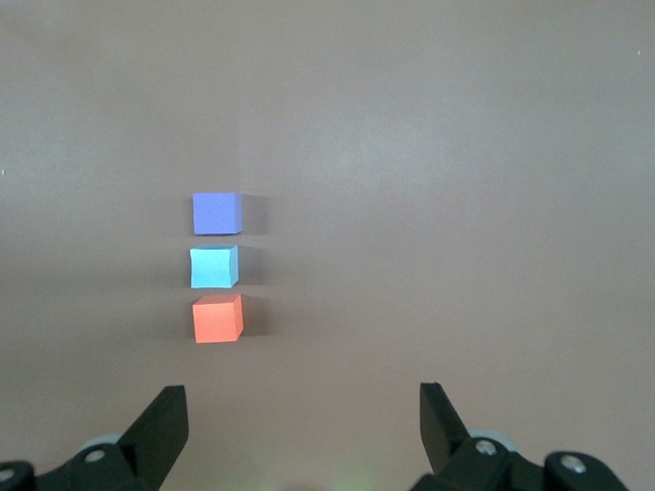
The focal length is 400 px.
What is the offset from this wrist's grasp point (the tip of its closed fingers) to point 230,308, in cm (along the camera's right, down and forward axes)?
(-14.0, 3.3, 43.6)

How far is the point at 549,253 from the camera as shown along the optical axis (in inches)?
26.12

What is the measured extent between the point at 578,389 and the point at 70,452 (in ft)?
2.949

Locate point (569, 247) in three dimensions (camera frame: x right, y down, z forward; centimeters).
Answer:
(40.4, 0.0, 66.3)

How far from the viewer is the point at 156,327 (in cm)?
66.1

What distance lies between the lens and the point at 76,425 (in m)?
0.677

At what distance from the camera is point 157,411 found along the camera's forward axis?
0.410 ft

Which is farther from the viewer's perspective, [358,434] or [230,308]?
[358,434]

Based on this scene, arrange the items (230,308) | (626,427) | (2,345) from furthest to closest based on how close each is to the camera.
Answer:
(626,427) > (2,345) > (230,308)

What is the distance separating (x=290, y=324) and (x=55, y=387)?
41.4cm

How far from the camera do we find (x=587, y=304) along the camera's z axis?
676 mm

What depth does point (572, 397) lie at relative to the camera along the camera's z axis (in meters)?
0.697

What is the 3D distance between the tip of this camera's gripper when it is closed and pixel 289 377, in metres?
0.544

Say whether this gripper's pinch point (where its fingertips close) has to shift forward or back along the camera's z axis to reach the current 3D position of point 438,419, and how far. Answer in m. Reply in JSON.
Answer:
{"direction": "back", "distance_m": 0.042}

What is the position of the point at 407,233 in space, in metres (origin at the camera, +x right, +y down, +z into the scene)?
(0.128, -0.022, 0.653)

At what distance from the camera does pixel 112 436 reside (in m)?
0.680

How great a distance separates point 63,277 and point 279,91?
466mm

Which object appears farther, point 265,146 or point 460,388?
point 460,388

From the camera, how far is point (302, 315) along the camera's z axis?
0.666 m

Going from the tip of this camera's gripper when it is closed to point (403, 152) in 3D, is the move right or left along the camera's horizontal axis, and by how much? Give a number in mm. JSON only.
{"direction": "right", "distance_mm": 129}

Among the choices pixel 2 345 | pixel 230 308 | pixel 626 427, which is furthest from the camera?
pixel 626 427

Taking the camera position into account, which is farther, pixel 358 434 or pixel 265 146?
pixel 358 434

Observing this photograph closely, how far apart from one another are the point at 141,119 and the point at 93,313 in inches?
12.96

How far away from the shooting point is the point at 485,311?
673 mm

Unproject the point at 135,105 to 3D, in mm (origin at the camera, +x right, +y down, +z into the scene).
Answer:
(-305, -222, 616)

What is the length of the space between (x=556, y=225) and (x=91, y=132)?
0.769 meters

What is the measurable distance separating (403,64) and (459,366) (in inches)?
20.07
